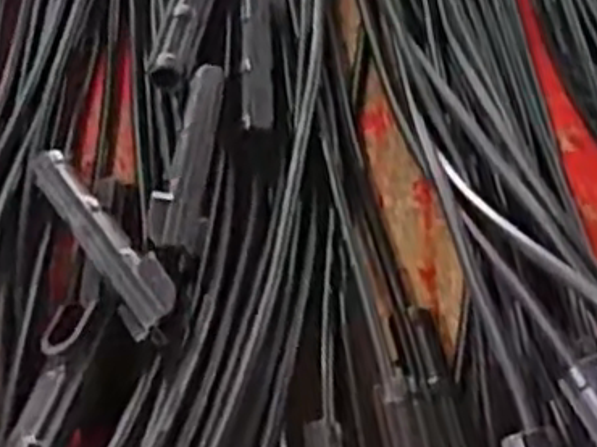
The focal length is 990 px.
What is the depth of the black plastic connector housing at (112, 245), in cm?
58.8
